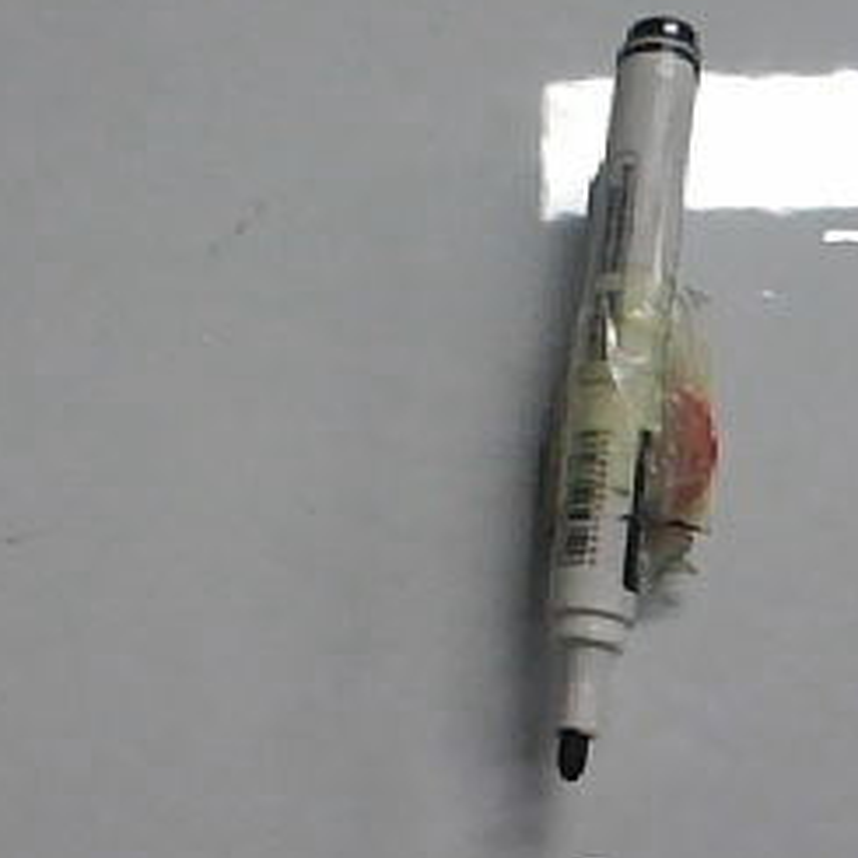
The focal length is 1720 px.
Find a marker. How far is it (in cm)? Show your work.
Location: (611, 400)
Edges: (568, 779), (656, 17)
Size in pixels = √((656 − 568)² + (779 − 17)²) = 767 px
Real size ≈ 13.6 cm
Depth = focal length × real size ÷ size in pixels = 1720 × 13.6 ÷ 767 = 30.5 cm
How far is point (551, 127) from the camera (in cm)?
32.7
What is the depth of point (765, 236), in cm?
32.1
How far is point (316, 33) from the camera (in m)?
0.332
